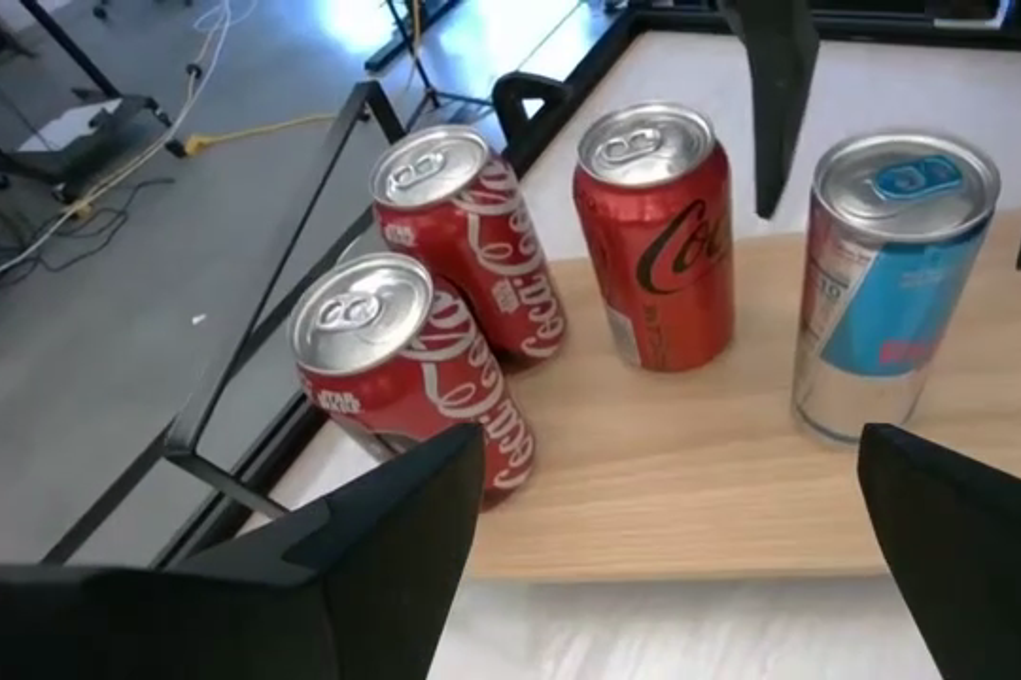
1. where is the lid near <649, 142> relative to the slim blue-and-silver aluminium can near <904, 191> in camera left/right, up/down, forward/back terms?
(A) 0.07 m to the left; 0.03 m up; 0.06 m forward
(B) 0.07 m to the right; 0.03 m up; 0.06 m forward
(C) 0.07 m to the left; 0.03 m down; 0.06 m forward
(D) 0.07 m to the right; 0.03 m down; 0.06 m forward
A
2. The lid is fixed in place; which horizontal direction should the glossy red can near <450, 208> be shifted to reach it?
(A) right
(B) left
A
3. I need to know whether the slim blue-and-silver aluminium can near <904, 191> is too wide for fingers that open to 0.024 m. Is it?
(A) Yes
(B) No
A
